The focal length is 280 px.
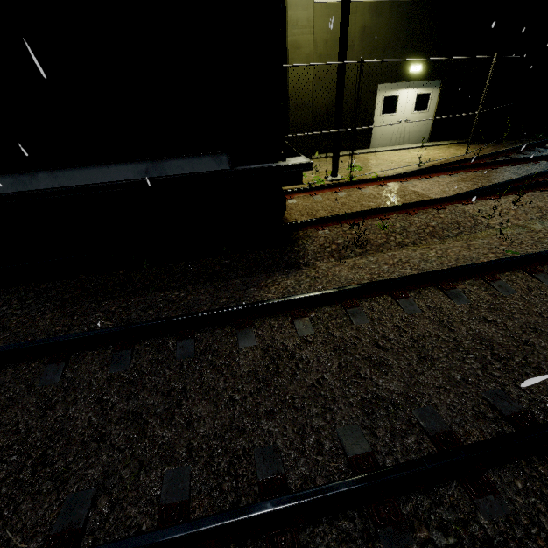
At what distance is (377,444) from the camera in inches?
90.8

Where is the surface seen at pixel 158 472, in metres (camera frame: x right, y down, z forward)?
(-0.93, 1.58, 2.21)

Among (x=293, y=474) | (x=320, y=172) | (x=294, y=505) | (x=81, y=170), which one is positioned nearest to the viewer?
(x=294, y=505)

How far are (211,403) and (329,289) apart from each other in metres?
2.00

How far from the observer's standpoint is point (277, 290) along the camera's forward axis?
13.7ft

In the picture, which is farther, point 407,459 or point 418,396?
point 418,396

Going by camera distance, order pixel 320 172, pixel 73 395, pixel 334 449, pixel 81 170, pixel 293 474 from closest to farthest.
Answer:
pixel 293 474
pixel 334 449
pixel 73 395
pixel 81 170
pixel 320 172

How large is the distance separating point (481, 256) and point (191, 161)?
495cm

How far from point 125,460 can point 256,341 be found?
1.62m

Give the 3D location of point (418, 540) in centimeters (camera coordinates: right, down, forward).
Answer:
(93, 172, 180)

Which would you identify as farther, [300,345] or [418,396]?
[300,345]

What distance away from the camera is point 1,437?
2.51 metres

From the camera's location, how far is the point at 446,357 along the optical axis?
3.01 m

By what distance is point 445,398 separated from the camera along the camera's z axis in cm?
262

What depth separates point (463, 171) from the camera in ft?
28.3

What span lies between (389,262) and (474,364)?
217cm

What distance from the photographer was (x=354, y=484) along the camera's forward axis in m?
1.90

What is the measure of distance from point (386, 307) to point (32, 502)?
12.8 ft

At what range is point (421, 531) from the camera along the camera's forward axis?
1835 mm

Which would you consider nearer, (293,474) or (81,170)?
(293,474)

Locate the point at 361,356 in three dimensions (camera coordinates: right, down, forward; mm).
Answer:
(962, 910, 3071)

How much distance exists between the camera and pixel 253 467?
2204mm

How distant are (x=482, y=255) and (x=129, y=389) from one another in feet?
18.1
